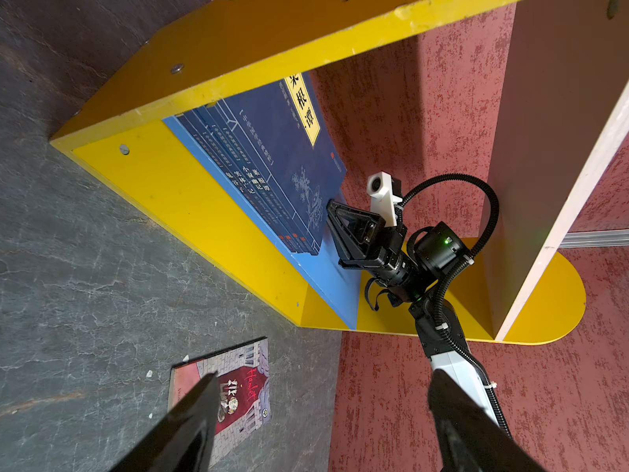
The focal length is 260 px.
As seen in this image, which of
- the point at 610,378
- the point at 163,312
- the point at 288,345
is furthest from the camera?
the point at 610,378

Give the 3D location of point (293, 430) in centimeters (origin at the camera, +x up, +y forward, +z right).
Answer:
(-39.6, 58.3, -4.5)

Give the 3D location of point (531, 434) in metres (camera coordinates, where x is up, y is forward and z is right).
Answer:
(-0.472, 0.656, 0.554)

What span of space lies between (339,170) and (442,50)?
30.2 centimetres

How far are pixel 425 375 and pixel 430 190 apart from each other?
0.525 m

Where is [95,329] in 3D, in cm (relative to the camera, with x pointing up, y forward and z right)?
(-8.5, 26.6, -21.2)

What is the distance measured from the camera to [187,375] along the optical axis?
1.139 feet

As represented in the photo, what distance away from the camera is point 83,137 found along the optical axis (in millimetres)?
227

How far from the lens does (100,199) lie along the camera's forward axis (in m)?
0.276

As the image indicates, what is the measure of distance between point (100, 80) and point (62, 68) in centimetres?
3.1

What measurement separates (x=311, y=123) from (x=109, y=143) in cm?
20.6

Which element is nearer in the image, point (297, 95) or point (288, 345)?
point (297, 95)

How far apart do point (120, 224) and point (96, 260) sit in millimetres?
41

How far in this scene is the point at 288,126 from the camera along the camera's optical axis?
0.255 m

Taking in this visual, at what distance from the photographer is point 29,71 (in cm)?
23.4

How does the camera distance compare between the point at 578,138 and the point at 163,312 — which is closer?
the point at 578,138

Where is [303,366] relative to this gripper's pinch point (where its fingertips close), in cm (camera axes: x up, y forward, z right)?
(-24.3, 54.7, -2.9)

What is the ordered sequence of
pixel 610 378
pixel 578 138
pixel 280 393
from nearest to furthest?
1. pixel 578 138
2. pixel 280 393
3. pixel 610 378

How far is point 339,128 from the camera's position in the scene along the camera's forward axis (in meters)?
0.628

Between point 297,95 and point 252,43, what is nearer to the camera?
point 252,43

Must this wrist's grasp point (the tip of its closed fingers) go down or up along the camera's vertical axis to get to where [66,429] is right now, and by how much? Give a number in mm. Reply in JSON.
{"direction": "down", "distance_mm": 108}

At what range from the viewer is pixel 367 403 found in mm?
834

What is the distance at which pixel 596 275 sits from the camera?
0.757 metres

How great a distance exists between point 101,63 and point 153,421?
14.51 inches

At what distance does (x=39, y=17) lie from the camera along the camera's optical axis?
24.1 centimetres

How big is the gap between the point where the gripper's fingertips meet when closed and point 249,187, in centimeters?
18.3

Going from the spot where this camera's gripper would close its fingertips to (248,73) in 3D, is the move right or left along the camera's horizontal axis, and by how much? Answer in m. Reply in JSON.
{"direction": "left", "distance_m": 0.040}
